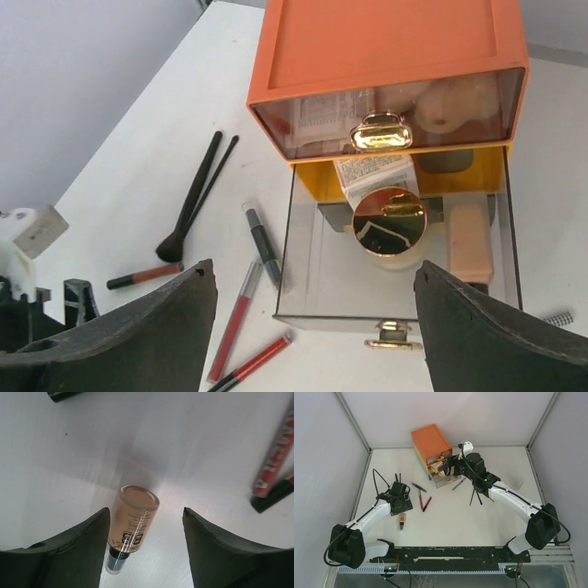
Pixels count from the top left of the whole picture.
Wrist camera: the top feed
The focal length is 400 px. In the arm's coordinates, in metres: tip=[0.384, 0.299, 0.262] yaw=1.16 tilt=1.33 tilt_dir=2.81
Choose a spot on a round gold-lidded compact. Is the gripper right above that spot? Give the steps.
Round gold-lidded compact: at (389, 223)
Where the gripper would land: (377, 324)
Error right in the picture ≈ 0.012 m
Error up in the picture ≈ 0.076 m
Picture right, in the arm's axes = (cos(yaw), sin(yaw)) = (cos(1.16), sin(1.16)) = (0.399, 0.917)
Picture up, in the arm's axes = (-sin(yaw), cos(yaw)) = (-0.917, 0.399)
Move = error right × picture right + error up × picture up = 0.012 × (0.399, 0.917) + 0.076 × (-0.917, 0.399) = (-0.065, 0.041) m
Goal = tip + move = (0.384, 0.299) + (-0.065, 0.041) = (0.319, 0.340) m
Distance to move = √((-0.065)² + 0.041²) = 0.077 m
Lined up (within 0.02 m)? 0.077 ≥ 0.02, so no
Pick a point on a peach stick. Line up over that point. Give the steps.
Peach stick: at (471, 242)
Where the gripper would land: (377, 324)
Error right in the picture ≈ 0.067 m
Error up in the picture ≈ 0.057 m
Picture right, in the arm's axes = (cos(yaw), sin(yaw)) = (cos(1.16), sin(1.16)) = (0.399, 0.917)
Picture up, in the arm's axes = (-sin(yaw), cos(yaw)) = (-0.917, 0.399)
Move = error right × picture right + error up × picture up = 0.067 × (0.399, 0.917) + 0.057 × (-0.917, 0.399) = (-0.026, 0.084) m
Goal = tip + move = (0.384, 0.299) + (-0.026, 0.084) = (0.358, 0.383) m
Distance to move = √((-0.026)² + 0.084²) = 0.088 m
Already lined up (within 0.02 m)? 0.088 ≥ 0.02, so no
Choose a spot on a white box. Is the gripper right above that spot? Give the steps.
White box: at (375, 170)
Where the gripper would land: (377, 324)
Error right in the picture ≈ 0.006 m
Error up in the picture ≈ 0.113 m
Picture right, in the arm's axes = (cos(yaw), sin(yaw)) = (cos(1.16), sin(1.16)) = (0.399, 0.917)
Picture up, in the arm's axes = (-sin(yaw), cos(yaw)) = (-0.917, 0.399)
Move = error right × picture right + error up × picture up = 0.006 × (0.399, 0.917) + 0.113 × (-0.917, 0.399) = (-0.101, 0.051) m
Goal = tip + move = (0.384, 0.299) + (-0.101, 0.051) = (0.283, 0.350) m
Distance to move = √((-0.101)² + 0.051²) = 0.113 m
Lined up (within 0.02 m)? 0.113 ≥ 0.02, so no
